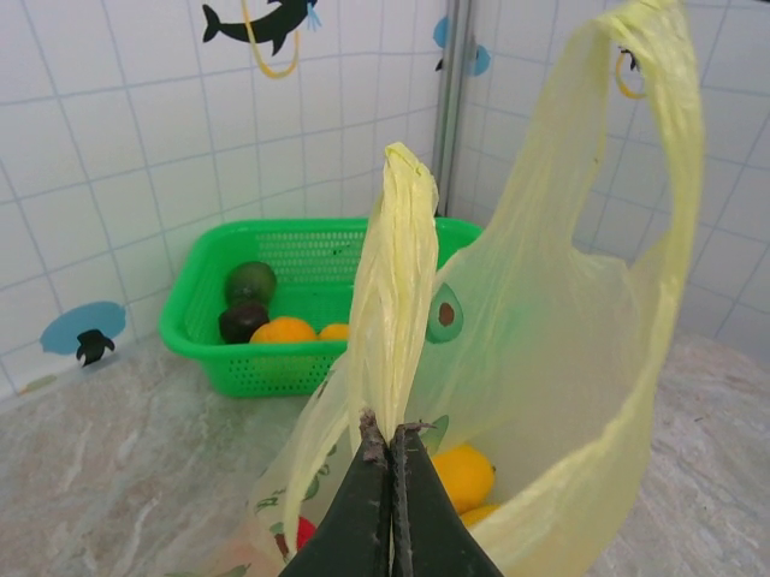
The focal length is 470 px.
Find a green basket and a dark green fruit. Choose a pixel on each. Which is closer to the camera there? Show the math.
Green basket: pixel (314, 255), depth ≈ 64.6 cm
Dark green fruit: pixel (242, 319), depth ≈ 52.0 cm
Depths: 52.0 < 64.6
Closer: dark green fruit
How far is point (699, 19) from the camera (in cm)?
56.1
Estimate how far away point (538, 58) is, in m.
0.708
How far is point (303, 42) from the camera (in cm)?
59.4
